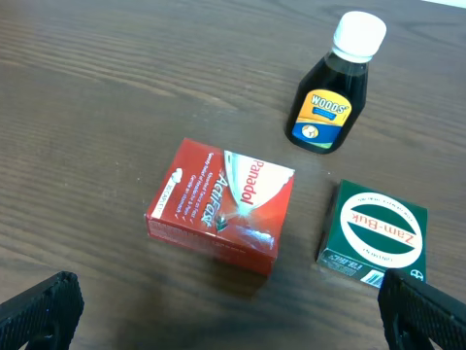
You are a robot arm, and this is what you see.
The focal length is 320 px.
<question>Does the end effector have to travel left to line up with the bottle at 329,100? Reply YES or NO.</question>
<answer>NO</answer>
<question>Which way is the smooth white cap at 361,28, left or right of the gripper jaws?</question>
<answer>right</answer>
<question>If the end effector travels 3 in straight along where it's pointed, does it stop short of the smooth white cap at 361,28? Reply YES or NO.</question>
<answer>YES</answer>
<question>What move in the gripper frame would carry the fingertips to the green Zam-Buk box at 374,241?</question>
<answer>0.100 m right, 0.058 m down and 0.096 m forward</answer>
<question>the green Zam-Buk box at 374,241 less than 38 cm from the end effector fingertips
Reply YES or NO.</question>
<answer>YES</answer>
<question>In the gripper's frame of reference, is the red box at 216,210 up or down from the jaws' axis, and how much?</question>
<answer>0.038 m down</answer>
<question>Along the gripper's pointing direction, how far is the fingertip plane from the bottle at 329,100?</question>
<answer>0.168 m</answer>
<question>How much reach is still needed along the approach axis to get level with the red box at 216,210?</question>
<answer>0.103 m</answer>
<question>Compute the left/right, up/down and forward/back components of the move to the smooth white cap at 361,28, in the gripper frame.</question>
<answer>0.090 m right, 0.068 m up and 0.154 m forward</answer>
